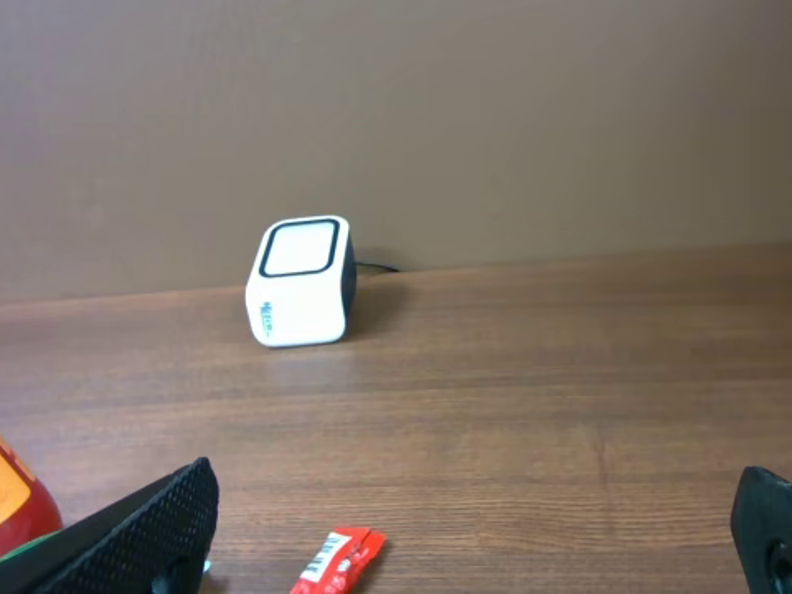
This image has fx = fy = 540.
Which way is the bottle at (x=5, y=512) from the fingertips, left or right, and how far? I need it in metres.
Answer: Left: 0.241 m
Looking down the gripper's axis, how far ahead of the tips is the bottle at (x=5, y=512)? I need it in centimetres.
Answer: Approximately 12.7 cm
